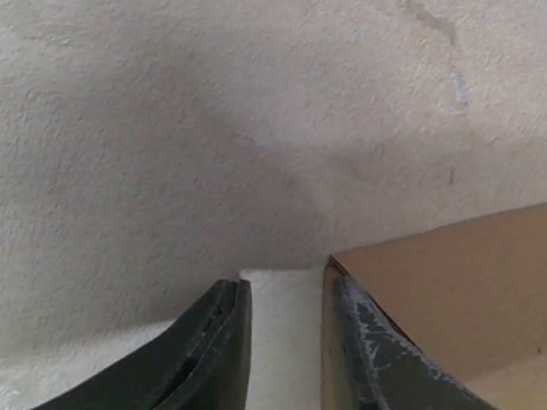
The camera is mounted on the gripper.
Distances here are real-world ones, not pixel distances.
Query: Measure the straight-line distance from the spot at <392, 297> to the spot at <170, 126>.
Result: 6 cm
Query: How far away from the viewer does the spot at <170, 126> sit?
Result: 13 cm
Query: Need the closer of the spot at <62, 140> and the spot at <162, 361> to the camera.
Result: The spot at <162, 361>
Query: How far from the camera would you say the spot at <392, 297> is?
Result: 15 cm
